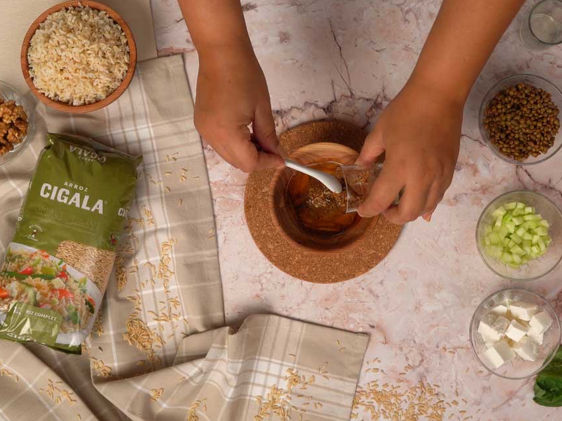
Do you know how wide the rice package is (cm)?
10.6
Tell me how far into the scene the wooden bowl of rice near (78,56) sits, measured from the camera. Answer in cm.
73.3
Work out how long the rice package is. Answer in cm.
22.0
I'm about to grab the cork coaster. How wide is it (cm)?
17.1
